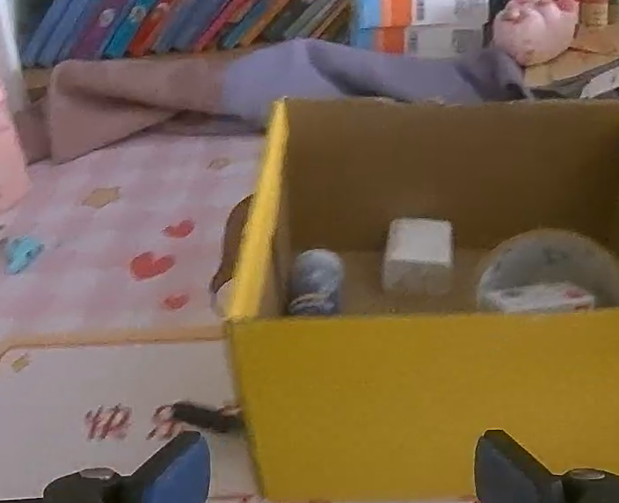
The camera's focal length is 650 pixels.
Operator: How far off is point (269, 369) from whoever took this picture, in cm? Format: JSON
Robot: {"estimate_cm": 25.1}
Operator: How far off is point (202, 403) from whoever took this picture, in cm? Format: JSON
Robot: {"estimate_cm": 36.5}
Operator: How far off is point (476, 216) from whoever took this picture, in cm? Format: JSON
Robot: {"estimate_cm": 45.3}
Operator: How far off is point (47, 349) from whoever took this picture, in cm? Format: JSON
Robot: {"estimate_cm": 40.8}
Operator: How far off is point (28, 260) from whoever took this picture, in cm? Format: JSON
Robot: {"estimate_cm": 49.1}
Operator: How far off is point (585, 379) from whoever took this picture, in cm? Format: JSON
Robot: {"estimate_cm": 24.9}
Operator: How far from the camera would you say point (499, 309) is, in cm? Format: JSON
Robot: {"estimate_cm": 34.0}
